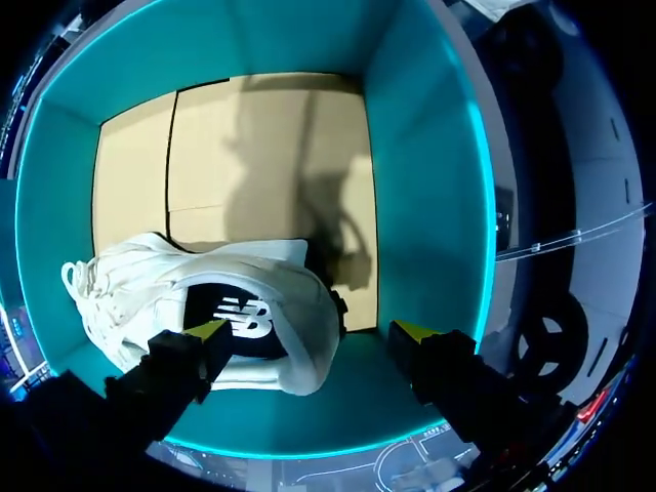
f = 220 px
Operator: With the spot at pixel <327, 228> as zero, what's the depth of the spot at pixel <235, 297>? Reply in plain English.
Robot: Depth difference is -0.054 m.
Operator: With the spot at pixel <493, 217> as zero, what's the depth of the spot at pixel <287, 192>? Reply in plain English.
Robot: Depth difference is 0.120 m.
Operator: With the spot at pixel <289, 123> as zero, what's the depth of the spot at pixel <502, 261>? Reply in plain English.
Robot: Depth difference is 0.063 m.
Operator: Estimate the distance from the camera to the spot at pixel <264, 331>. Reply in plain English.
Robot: 0.146 m from the camera.
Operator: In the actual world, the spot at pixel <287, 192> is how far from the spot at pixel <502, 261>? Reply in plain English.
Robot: It comes to 0.327 m.
